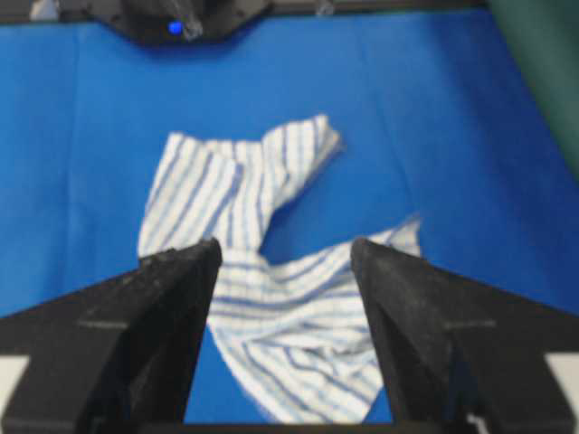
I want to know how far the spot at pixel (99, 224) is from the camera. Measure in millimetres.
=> 452 millimetres
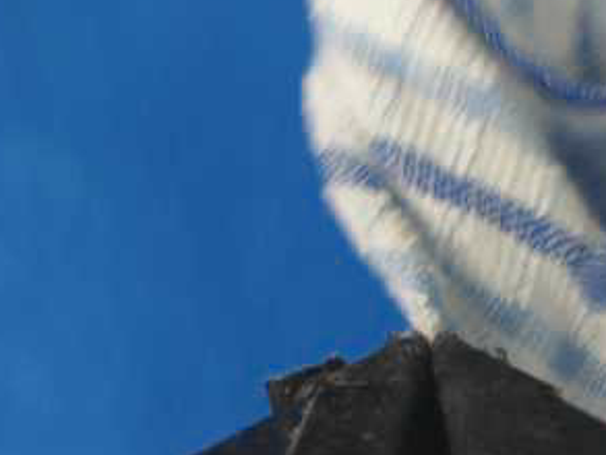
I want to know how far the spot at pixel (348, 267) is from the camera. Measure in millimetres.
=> 279 millimetres
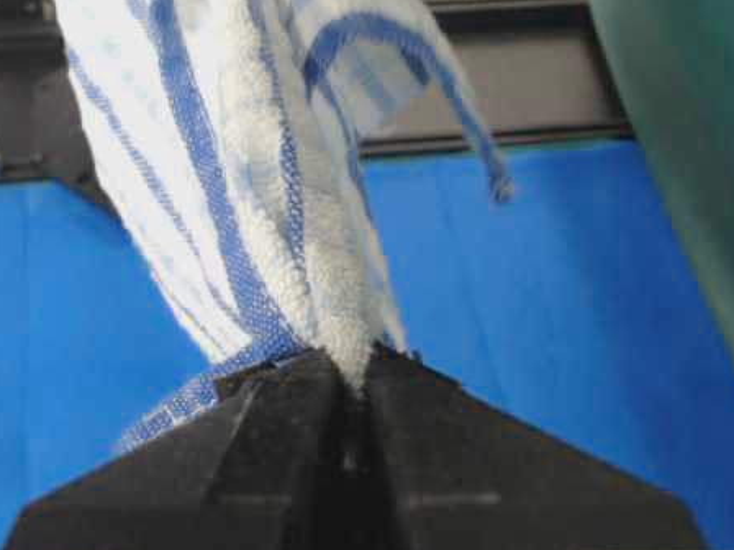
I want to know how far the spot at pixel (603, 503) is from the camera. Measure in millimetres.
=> 86 millimetres
